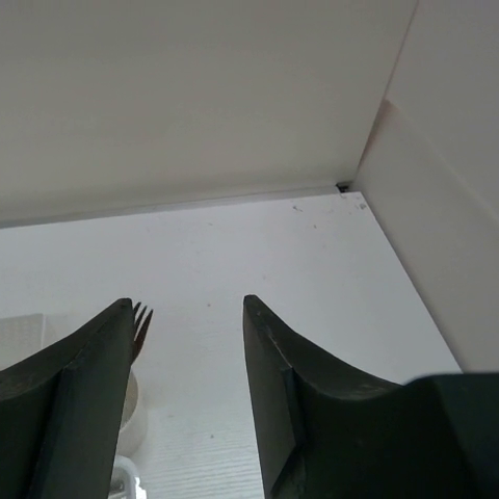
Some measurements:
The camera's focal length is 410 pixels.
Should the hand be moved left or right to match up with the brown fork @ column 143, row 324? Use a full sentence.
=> Relative to the gripper, the brown fork @ column 143, row 324 is on the left.
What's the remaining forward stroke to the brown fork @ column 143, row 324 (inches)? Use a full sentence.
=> In the pointing direction, the distance still to close between the jaws and the brown fork @ column 143, row 324 is 4.0 inches.
